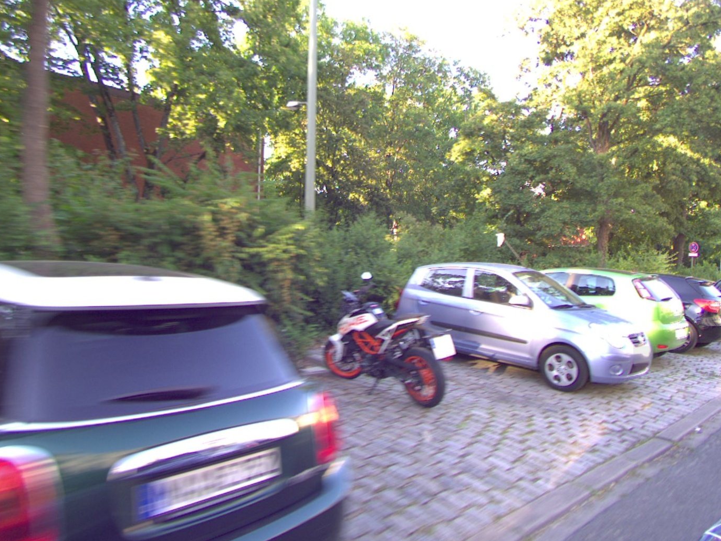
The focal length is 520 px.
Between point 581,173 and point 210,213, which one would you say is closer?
point 210,213

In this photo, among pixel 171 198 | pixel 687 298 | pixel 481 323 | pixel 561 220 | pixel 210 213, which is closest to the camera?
pixel 171 198

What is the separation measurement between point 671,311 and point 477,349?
333cm

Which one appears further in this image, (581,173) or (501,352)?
(581,173)

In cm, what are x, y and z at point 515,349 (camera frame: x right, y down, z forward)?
(204, 102, 724)

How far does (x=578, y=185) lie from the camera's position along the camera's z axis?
16.1 metres

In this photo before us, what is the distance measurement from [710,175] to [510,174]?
343 inches

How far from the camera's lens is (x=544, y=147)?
1581 cm

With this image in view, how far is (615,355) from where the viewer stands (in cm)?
654

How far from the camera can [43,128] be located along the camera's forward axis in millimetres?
4970

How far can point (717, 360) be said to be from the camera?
31.8ft

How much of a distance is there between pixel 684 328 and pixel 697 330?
185 centimetres

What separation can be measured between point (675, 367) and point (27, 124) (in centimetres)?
943

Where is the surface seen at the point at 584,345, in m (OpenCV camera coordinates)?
(2.68, 0.87, 6.63)

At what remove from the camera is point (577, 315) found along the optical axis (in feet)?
22.2

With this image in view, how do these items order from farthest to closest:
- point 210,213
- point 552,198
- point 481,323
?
point 552,198
point 481,323
point 210,213

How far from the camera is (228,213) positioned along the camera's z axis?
6400 millimetres

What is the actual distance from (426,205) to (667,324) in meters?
27.3

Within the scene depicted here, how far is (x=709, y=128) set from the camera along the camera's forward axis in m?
15.1

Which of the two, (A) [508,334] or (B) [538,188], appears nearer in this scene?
(A) [508,334]

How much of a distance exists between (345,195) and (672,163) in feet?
47.3

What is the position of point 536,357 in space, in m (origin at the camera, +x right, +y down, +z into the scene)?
(2.25, 1.09, 7.02)

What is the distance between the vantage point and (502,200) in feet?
55.2
